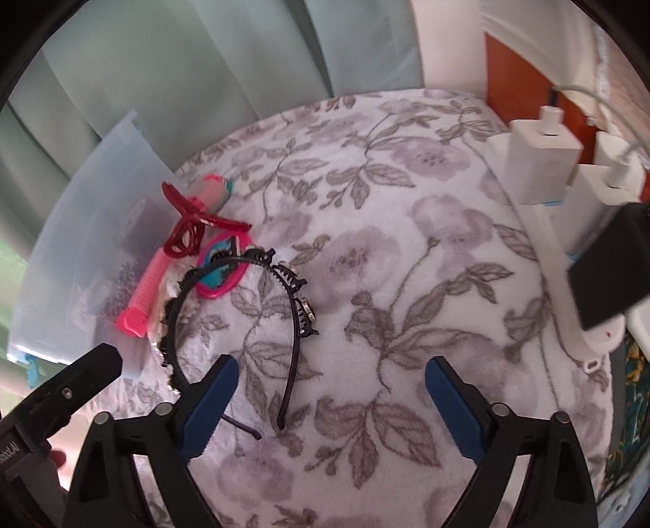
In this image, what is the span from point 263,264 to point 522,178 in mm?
189

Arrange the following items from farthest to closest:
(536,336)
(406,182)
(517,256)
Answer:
(406,182) > (517,256) > (536,336)

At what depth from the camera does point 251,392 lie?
157 millimetres

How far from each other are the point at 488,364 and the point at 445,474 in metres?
0.07

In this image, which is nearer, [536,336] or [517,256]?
[536,336]

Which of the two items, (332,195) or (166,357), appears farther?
(332,195)

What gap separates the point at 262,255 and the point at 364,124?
0.20 metres

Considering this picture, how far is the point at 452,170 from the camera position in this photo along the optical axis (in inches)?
7.01

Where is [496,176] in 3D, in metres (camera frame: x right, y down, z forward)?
(0.140, -0.093, 0.161)

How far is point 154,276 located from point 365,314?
21.8cm

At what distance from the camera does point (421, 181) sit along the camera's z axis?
0.18 meters

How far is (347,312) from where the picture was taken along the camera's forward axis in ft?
0.52

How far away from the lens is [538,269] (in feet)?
0.41

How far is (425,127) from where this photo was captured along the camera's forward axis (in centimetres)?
21.2

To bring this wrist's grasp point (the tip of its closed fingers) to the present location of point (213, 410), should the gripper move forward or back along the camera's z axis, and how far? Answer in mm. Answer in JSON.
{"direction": "back", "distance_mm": 49}

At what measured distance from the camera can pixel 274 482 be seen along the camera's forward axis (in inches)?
4.89

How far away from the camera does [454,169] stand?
0.583ft

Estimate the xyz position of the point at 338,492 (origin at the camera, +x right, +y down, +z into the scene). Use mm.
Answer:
(5, 123, 111)

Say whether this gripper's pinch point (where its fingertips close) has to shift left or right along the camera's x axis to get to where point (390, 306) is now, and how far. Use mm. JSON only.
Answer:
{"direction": "right", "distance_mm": 36}

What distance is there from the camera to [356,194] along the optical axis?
19.8 centimetres

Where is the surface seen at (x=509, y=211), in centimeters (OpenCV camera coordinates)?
(13.5, -5.6, 14.7)

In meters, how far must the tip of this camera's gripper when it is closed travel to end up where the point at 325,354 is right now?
0.02

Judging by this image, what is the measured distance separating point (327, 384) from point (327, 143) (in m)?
0.24

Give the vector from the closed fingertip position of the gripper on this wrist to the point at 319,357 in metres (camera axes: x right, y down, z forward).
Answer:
(-0.008, 0.008, 0.023)

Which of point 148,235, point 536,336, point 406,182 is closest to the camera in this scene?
point 536,336

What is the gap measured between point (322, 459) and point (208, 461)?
0.10 m

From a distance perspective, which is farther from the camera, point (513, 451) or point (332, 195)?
point (332, 195)
